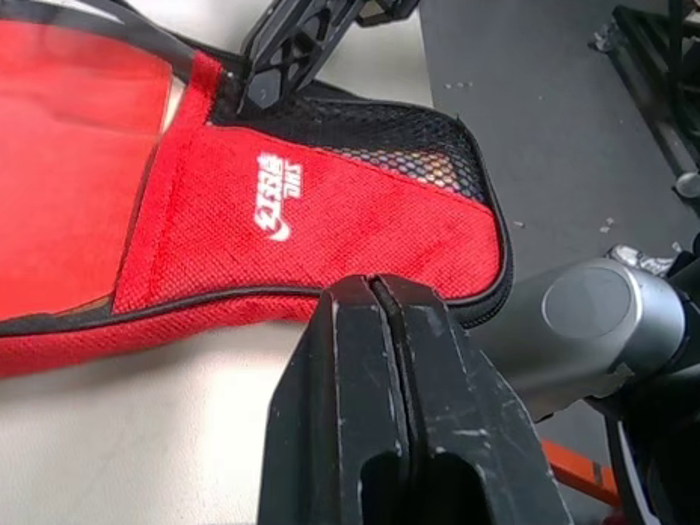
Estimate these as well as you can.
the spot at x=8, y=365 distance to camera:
0.158 m
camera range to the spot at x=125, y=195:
0.195 m
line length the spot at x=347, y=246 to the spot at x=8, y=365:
0.109 m
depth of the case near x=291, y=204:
0.206 m
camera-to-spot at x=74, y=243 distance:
0.179 m
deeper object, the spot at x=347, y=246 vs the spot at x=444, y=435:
The spot at x=347, y=246
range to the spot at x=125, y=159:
0.205 m
